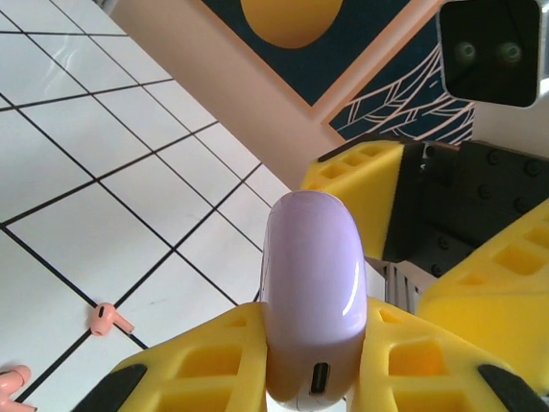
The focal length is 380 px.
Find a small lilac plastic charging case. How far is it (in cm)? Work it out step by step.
Position in the image: (312, 279)
Edges: (263, 303), (366, 296)
Size in the image = √((366 - 263)² + (303 - 296)²) = 103 px
Real size ≈ 2.0 cm
Depth = focal length · real size / size in the image = 380 · 2.0 / 103 = 7.4 cm
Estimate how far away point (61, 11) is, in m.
0.526
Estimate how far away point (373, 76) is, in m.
0.638
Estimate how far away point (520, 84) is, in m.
0.139
